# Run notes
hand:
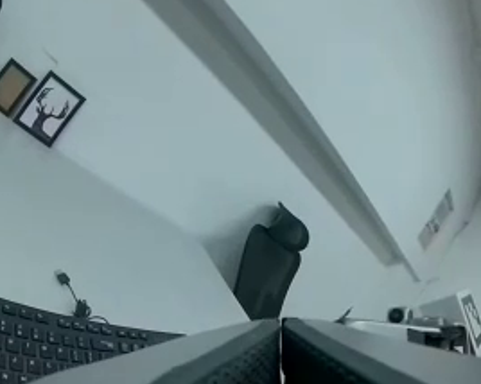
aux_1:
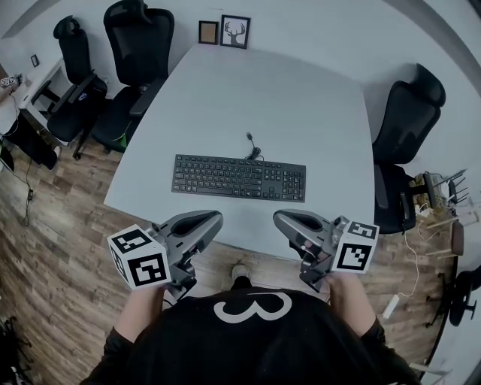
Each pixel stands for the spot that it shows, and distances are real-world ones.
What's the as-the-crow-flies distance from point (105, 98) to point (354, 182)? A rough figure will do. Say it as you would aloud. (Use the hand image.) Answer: one hundred eighteen centimetres
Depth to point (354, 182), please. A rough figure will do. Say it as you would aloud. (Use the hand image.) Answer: one hundred thirty-three centimetres
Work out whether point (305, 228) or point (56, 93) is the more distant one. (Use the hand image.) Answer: point (305, 228)
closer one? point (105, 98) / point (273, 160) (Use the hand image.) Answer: point (105, 98)
